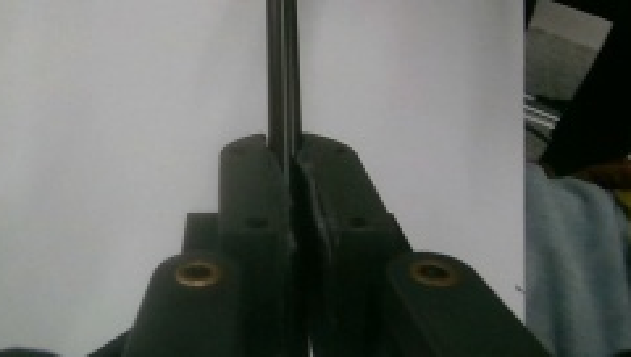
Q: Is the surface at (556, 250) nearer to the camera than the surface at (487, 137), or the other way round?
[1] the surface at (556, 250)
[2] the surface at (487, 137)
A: 2
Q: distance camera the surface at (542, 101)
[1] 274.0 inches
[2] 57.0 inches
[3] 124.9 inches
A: 2
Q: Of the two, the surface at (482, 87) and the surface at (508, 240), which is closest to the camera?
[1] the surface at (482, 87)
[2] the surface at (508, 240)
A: 2
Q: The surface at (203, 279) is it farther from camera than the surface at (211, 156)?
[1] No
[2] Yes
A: 1
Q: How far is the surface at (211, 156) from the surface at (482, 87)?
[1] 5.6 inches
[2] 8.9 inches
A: 1
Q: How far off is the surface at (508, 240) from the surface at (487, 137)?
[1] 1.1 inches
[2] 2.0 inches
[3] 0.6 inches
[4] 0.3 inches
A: 2
